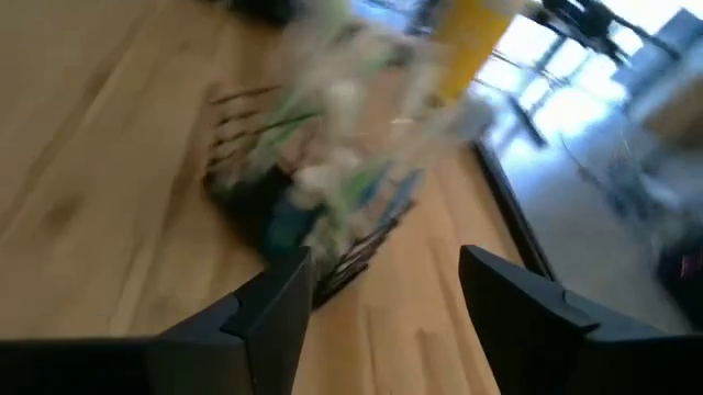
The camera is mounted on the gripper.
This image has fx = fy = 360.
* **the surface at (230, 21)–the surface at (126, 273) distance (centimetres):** 43
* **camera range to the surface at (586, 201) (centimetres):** 252
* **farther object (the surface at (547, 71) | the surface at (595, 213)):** surface at (547, 71)
